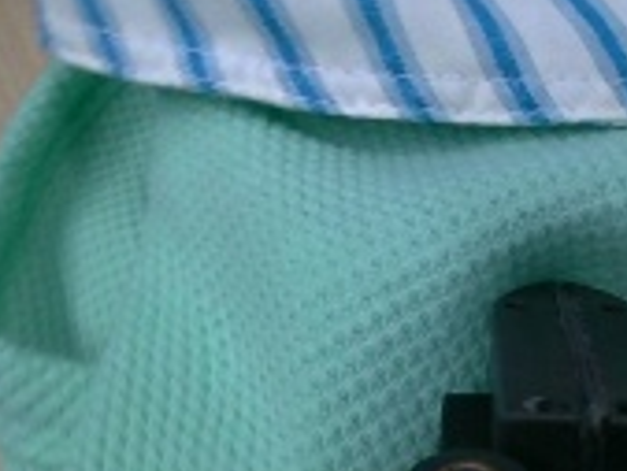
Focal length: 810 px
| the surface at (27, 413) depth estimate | 10.5 cm |
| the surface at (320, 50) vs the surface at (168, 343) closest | The surface at (168, 343) |
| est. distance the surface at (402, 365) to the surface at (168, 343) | 3.0 cm |
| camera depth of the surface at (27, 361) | 10.7 cm |
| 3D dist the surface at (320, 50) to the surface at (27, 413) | 6.6 cm |
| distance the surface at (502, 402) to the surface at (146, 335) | 4.9 cm |
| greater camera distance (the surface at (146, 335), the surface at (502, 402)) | The surface at (146, 335) |
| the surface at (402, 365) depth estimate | 8.7 cm |
